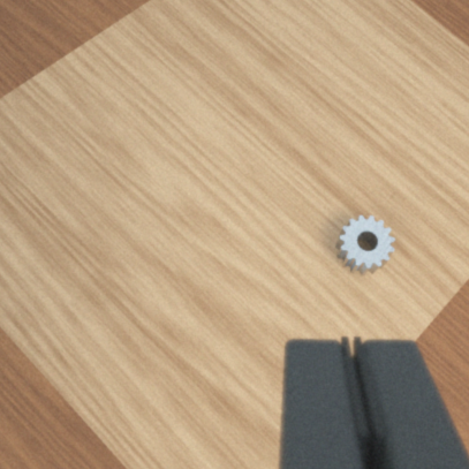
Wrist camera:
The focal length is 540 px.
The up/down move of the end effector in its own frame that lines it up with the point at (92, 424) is 3.9 inches down.
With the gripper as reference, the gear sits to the right.
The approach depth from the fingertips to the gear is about 7.3 inches.
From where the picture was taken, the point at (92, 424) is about 9.6 inches away.
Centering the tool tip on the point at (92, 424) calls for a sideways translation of 4.1 inches to the left.
